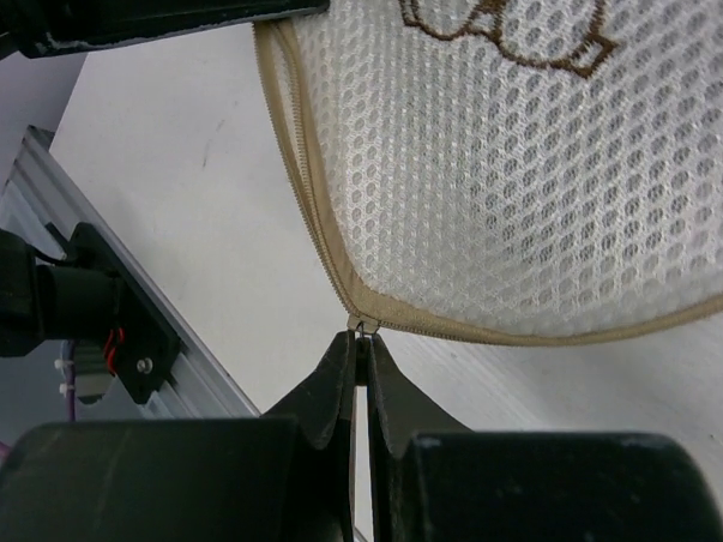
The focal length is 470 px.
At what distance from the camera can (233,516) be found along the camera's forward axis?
31 mm

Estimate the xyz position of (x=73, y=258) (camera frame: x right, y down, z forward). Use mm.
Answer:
(-275, -12, 449)

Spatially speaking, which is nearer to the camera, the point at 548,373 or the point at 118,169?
the point at 548,373

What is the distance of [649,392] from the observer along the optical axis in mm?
212

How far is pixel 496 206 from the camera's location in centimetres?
12.4

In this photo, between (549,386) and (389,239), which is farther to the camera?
(549,386)

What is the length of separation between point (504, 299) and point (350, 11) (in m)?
0.090

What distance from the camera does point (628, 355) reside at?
0.218 metres

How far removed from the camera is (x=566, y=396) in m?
0.230

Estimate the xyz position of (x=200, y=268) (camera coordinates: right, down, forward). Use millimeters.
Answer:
(-131, -2, 385)

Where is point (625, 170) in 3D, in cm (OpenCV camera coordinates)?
(6.3, -2.4, 11.2)

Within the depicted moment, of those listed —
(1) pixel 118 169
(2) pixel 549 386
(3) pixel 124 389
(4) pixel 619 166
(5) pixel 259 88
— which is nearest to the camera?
(4) pixel 619 166

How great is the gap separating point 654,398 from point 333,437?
0.647 feet

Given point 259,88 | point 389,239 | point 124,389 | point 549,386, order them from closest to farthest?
point 389,239, point 549,386, point 259,88, point 124,389

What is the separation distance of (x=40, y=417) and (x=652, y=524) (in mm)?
600

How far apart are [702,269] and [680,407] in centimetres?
13.0

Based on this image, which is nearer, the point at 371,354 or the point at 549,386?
the point at 371,354

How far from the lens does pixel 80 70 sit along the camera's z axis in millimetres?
564

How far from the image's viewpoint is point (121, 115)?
471 millimetres

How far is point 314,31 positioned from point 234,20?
0.080 feet

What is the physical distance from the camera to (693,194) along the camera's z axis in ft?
0.355

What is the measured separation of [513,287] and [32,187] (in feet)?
2.001

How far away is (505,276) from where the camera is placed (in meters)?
0.124
